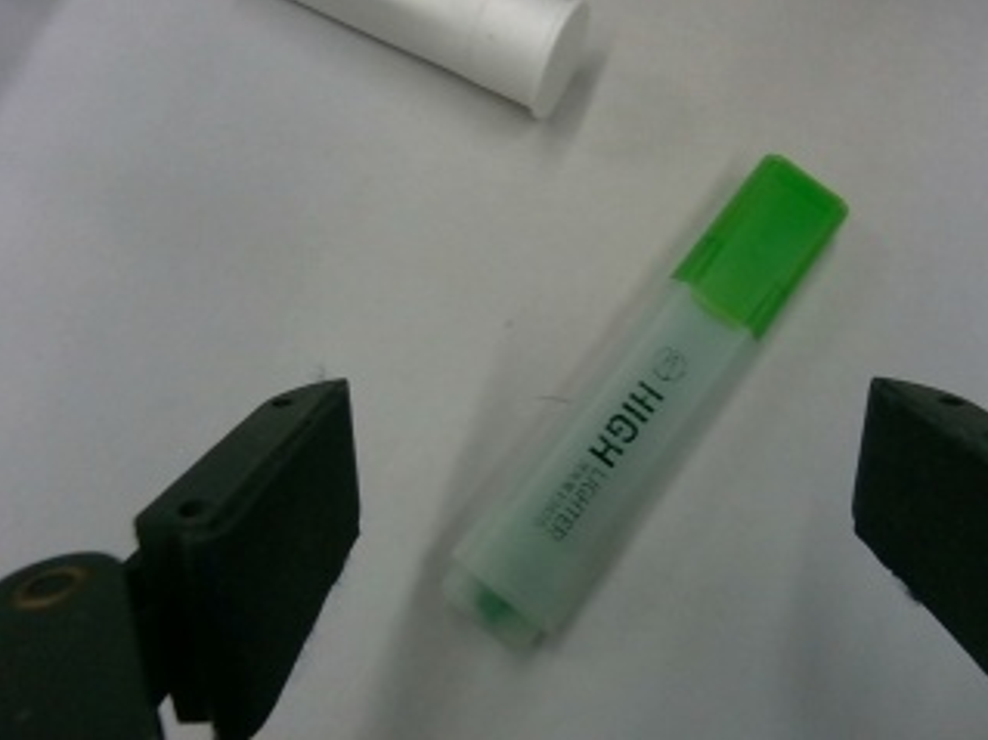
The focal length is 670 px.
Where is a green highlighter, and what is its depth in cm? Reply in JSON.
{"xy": [534, 555], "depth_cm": 13.1}
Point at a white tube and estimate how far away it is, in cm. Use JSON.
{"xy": [506, 41], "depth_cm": 14.4}
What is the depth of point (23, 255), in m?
0.151
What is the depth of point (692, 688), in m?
0.141
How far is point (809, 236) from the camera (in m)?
0.149
